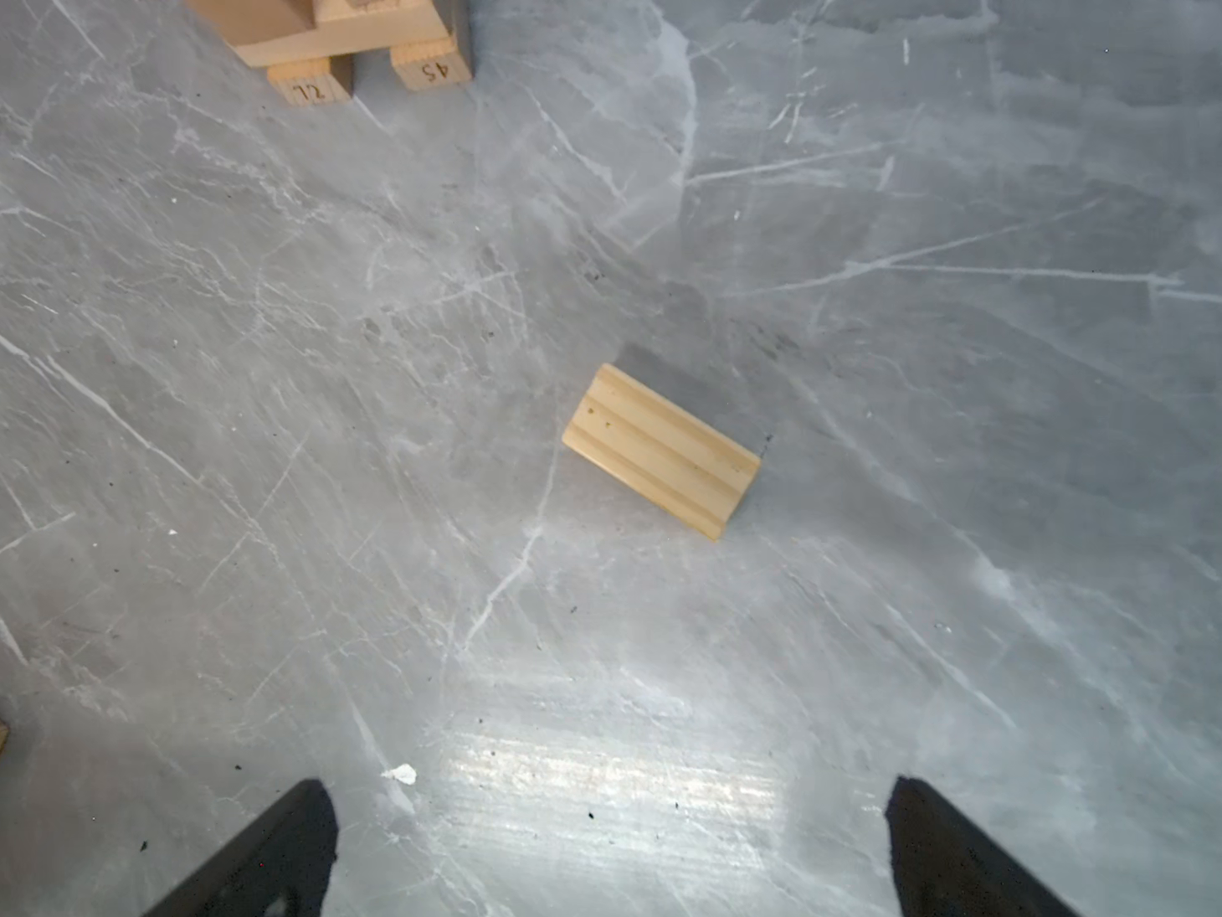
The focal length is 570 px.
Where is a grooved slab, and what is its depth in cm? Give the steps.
Position in the image: (629, 430)
Edges: (582, 402), (739, 500)
Size in the image = sqrt((739 - 582)^2 + (500 - 402)^2) = 185 px
True size ≈ 5.9 cm
Depth = focal length * true size / size in the image = 570 * 5.9 / 185 = 18.2 cm
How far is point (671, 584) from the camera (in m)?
0.197
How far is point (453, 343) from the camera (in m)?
0.207
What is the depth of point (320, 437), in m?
0.215
